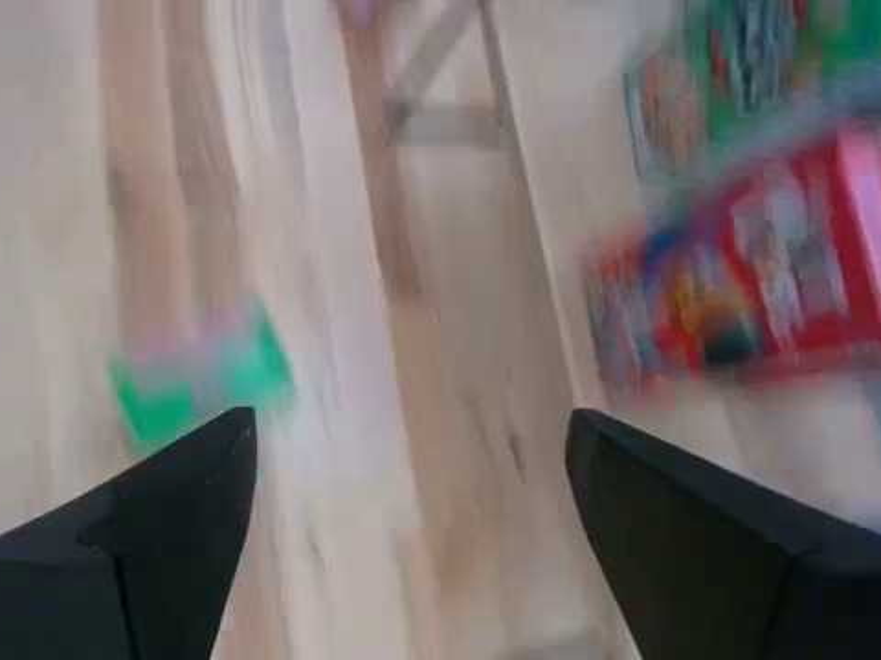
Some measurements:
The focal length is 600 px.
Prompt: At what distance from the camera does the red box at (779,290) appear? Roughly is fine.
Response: 199 mm

